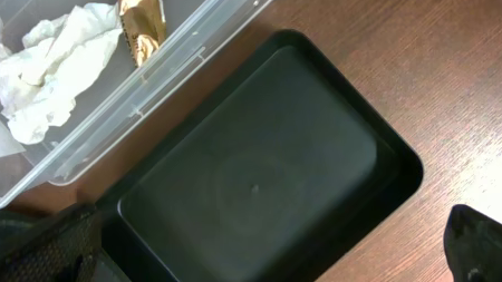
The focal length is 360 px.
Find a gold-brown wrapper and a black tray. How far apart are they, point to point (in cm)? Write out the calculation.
Gold-brown wrapper: at (141, 10), depth: about 33.4 cm
Black tray: at (281, 172), depth: about 36.0 cm
Difference in the image plane: about 20.3 cm
Depth difference = 36.0 - 33.4 = 2.6 cm
Distance = sqrt(difference in the image plane^2 + depth difference^2) = sqrt(20.3^2 + 2.6^2) = 20.5 cm
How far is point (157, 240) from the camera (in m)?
0.369
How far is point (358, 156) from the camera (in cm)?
35.6
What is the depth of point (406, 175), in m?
0.352
